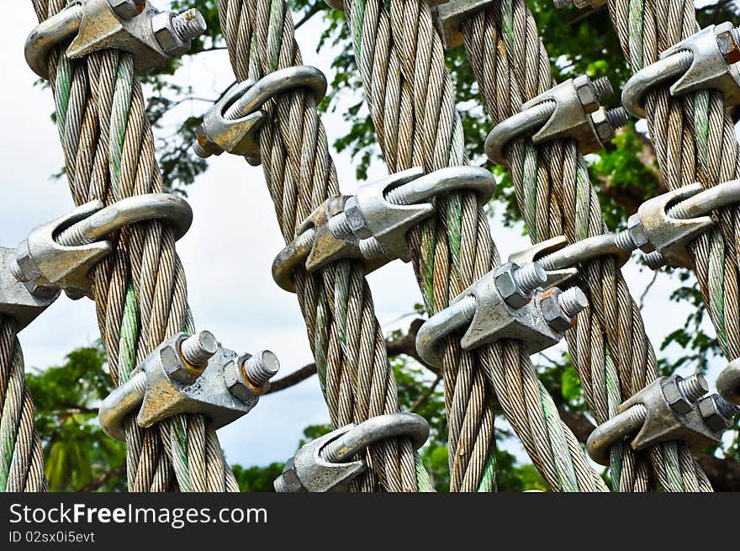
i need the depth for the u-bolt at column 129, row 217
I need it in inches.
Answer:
36.6
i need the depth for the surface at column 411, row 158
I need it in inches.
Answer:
38.1
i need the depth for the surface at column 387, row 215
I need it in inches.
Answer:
36.8
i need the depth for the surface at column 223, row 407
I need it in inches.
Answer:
35.7
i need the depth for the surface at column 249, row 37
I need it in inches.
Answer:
41.7
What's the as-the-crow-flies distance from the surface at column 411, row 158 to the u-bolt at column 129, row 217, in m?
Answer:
0.153
